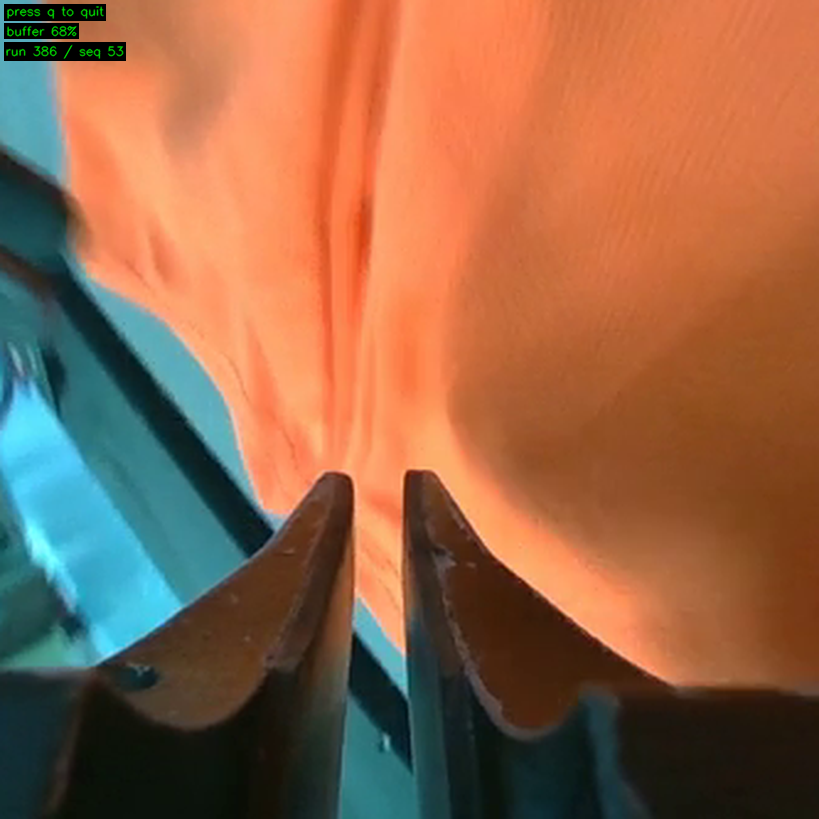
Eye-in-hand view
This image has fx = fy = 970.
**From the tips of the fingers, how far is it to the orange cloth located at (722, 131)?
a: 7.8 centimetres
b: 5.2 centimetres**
a: 7.8 centimetres

